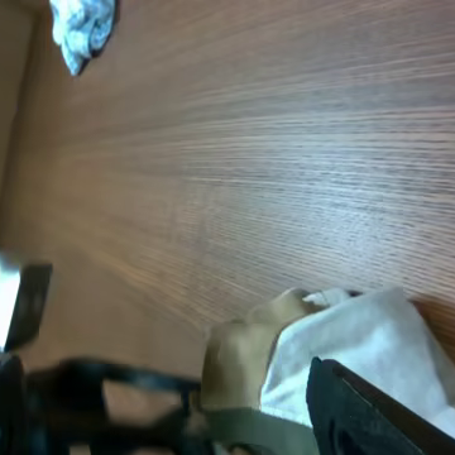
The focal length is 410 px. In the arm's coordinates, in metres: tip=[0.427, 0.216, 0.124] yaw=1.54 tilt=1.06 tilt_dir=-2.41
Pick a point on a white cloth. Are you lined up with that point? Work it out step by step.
White cloth: pixel (370, 333)
Going straight down, the gripper lands at: (374, 359)
Gap right in the image ~ 0.000 m
Gap up in the image ~ 0.010 m
Image right, in the arm's axes = (cos(yaw), sin(yaw)) = (cos(1.54), sin(1.54)) = (0.031, 1.000)
Image up, in the arm's axes = (-sin(yaw), cos(yaw)) = (-1.000, 0.031)
Move = gap right * image right + gap up * image up = 0.000 * (0.031, 1.000) + 0.010 * (-1.000, 0.031) = (-0.010, 0.000) m
Target = tip + move = (0.427, 0.216) + (-0.010, 0.000) = (0.417, 0.216) m
Distance to move = sqrt((-0.010)**2 + 0.000**2) = 0.010 m
Lined up (within 0.02 m)? 0.010 < 0.02, so yes
